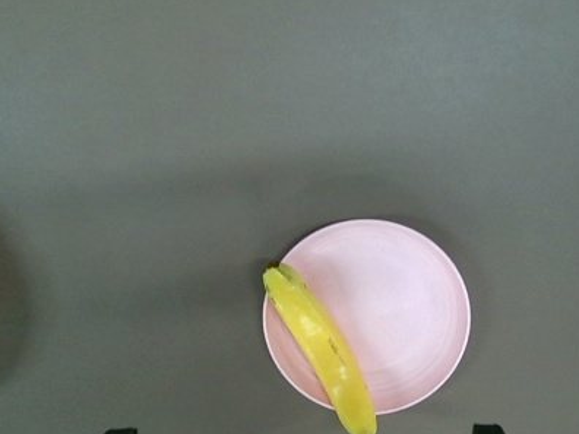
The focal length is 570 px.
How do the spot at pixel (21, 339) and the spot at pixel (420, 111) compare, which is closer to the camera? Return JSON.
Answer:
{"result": "spot at pixel (420, 111)"}
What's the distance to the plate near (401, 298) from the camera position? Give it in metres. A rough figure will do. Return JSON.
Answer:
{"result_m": 0.54}
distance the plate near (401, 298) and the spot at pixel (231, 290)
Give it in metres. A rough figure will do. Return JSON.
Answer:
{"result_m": 0.17}
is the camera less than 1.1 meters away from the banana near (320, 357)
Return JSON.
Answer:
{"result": true}
